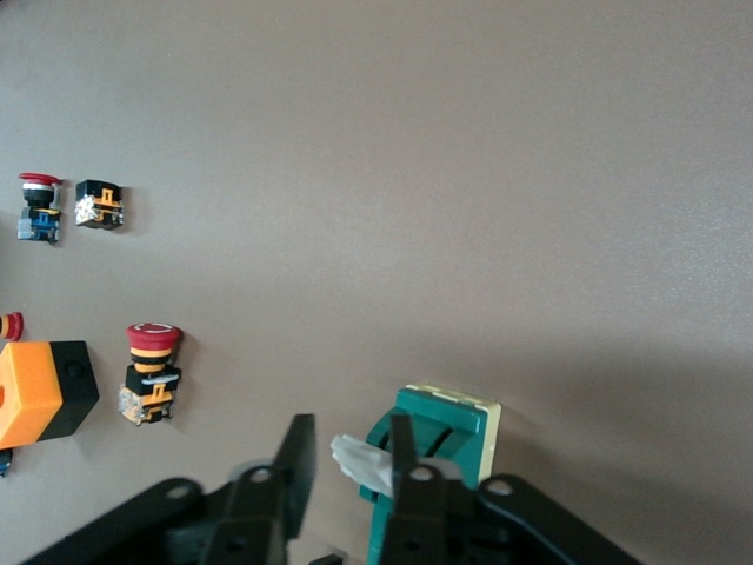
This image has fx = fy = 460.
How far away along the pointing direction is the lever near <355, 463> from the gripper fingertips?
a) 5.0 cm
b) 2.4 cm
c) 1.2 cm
c
